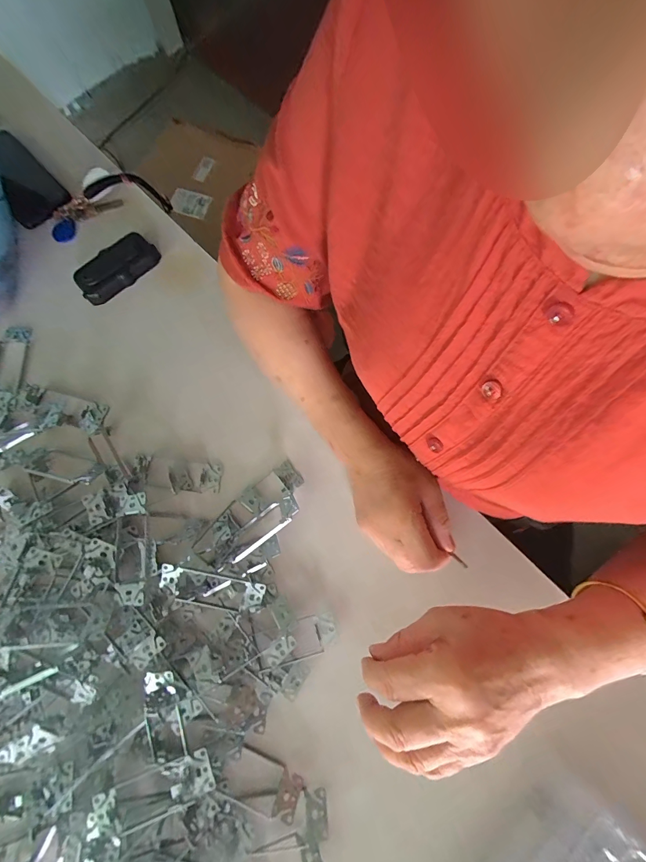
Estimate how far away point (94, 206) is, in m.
0.472
